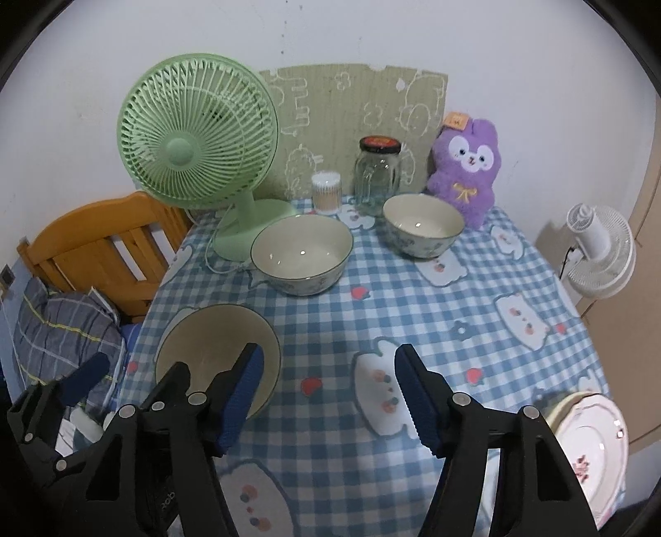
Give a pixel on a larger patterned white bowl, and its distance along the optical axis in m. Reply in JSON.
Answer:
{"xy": [302, 256], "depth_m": 0.346}

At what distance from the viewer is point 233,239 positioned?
405 millimetres

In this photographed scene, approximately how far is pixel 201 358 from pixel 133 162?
0.249 meters

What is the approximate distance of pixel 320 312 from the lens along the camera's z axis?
1.043ft

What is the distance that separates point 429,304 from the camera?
12.43 inches

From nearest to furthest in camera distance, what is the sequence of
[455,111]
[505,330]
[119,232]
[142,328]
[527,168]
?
[505,330], [142,328], [455,111], [527,168], [119,232]

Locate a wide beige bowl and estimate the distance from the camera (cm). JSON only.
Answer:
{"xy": [207, 343], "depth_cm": 23.5}

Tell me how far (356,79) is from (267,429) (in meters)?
0.528

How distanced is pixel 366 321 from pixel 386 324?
0.025 metres

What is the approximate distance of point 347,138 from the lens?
0.424 metres

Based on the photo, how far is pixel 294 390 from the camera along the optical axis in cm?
25.0

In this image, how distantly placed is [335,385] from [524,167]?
65.0 centimetres

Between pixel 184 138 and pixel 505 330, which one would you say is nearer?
pixel 184 138

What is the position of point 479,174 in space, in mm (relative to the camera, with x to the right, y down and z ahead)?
(267, -193, 366)

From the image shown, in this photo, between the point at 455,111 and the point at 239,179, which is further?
the point at 455,111

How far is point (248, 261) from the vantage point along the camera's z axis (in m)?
0.370

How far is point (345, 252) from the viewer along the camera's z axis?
0.311m

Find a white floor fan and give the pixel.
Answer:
(599, 252)

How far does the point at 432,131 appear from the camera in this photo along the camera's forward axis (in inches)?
16.04

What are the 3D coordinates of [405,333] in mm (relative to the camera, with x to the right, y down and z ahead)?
(91, 59, 288)
